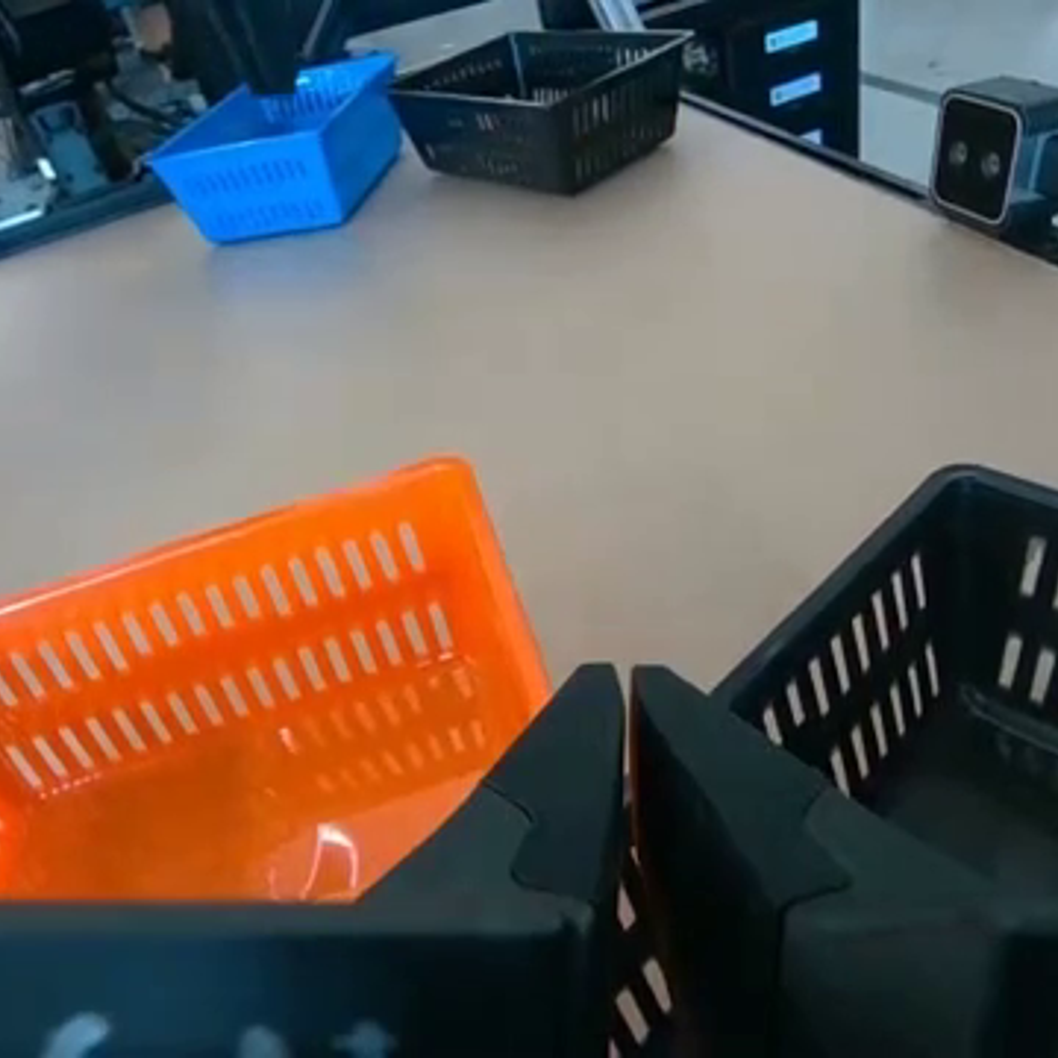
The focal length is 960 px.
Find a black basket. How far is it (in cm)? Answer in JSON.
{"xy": [539, 113], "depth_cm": 47.1}
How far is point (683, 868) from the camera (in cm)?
8.0
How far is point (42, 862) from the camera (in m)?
0.234
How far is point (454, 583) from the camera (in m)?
0.241
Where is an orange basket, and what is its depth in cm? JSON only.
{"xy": [207, 724], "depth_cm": 24.7}
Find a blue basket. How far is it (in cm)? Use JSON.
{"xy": [271, 166], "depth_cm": 50.7}
